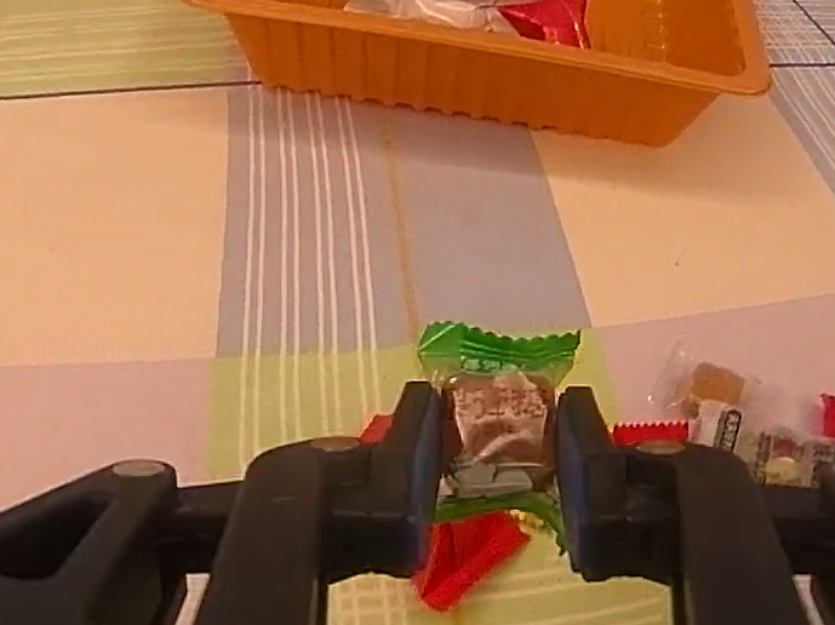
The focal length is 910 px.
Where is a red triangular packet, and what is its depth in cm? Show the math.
Location: (549, 17)
Endpoints: (508, 23), (586, 19)
Apparent size = sqrt((586 - 508)^2 + (23 - 19)^2) = 78 px
Actual size ≈ 4.0 cm
Distance from the camera = focal length * actual size / apparent size = 910 * 4.0 / 78 = 46.7 cm
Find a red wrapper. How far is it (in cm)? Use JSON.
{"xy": [468, 560], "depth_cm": 26.5}
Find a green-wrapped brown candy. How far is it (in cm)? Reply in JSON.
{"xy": [498, 408], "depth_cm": 14.3}
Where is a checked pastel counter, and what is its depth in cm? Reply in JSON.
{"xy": [44, 196], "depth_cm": 37.2}
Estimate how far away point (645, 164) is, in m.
0.441
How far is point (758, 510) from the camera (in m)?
0.085
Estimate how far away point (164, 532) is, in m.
0.088
